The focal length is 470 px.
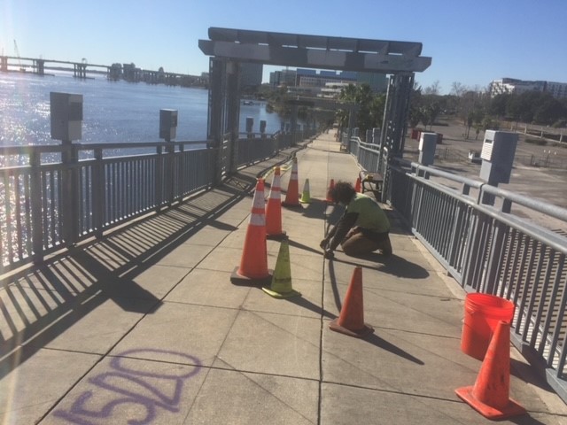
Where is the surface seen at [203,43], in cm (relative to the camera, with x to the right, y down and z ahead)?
(-195, -410, 1150)

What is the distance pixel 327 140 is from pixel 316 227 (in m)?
52.6

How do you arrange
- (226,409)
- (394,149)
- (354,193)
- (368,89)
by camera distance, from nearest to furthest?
(226,409) → (354,193) → (394,149) → (368,89)

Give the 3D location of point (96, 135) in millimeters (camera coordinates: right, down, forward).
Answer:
(-13275, -5429, 33531)

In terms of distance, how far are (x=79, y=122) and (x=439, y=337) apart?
4.74 m

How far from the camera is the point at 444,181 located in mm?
36062

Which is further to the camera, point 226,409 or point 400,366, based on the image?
point 400,366

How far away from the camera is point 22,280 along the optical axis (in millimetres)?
4711

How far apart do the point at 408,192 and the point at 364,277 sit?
364 centimetres

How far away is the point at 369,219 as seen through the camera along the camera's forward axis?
6.44 m

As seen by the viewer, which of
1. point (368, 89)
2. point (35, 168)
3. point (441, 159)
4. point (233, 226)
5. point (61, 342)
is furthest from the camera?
point (441, 159)

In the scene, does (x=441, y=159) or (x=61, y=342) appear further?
(x=441, y=159)

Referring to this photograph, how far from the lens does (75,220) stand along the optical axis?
5789 mm

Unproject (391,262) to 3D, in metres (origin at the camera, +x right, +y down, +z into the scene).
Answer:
(1.49, 0.69, 6.53)

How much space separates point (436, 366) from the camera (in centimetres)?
368

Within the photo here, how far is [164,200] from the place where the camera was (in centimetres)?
857

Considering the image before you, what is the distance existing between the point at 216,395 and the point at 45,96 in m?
83.6

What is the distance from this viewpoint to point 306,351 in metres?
3.72

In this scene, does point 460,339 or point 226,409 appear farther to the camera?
point 460,339

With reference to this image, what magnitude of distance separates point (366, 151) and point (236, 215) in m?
11.8

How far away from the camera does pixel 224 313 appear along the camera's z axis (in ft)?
14.2

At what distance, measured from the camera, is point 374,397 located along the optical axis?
3.18 m

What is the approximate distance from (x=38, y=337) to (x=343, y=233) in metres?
3.77
